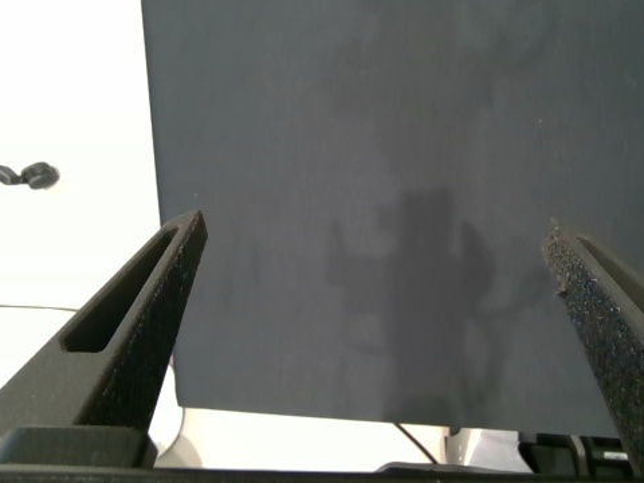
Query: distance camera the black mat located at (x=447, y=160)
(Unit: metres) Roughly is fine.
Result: 0.34
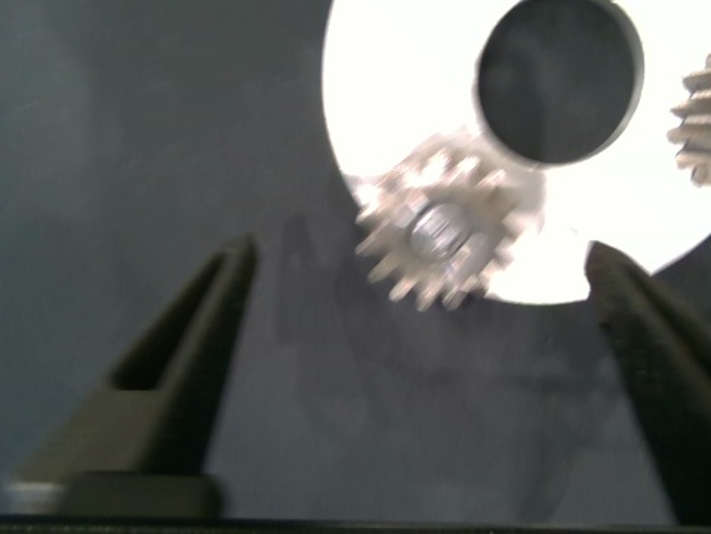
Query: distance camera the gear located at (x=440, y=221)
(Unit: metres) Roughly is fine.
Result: 0.12
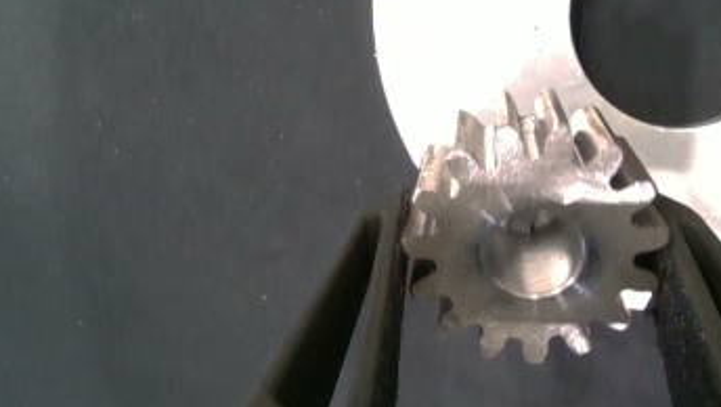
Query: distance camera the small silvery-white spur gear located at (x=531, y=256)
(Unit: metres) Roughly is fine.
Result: 0.11
